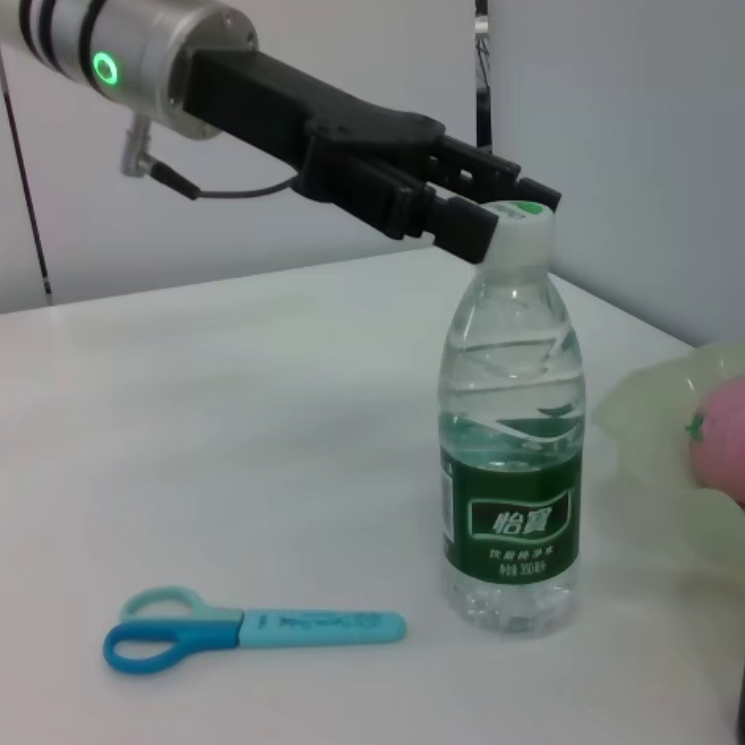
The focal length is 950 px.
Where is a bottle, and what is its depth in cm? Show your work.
Location: (512, 373)
Edge pixels: (439, 418), (583, 418)
Apparent size = 583 − 439 = 144 px
True size ≈ 5.6 cm
Distance = focal length × true size ÷ apparent size = 950 × 5.6 ÷ 144 = 36.9 cm
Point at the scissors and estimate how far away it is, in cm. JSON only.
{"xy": [210, 627], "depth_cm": 40.4}
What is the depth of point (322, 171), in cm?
35.7
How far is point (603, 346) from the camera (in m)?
0.70
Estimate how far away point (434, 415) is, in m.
0.60
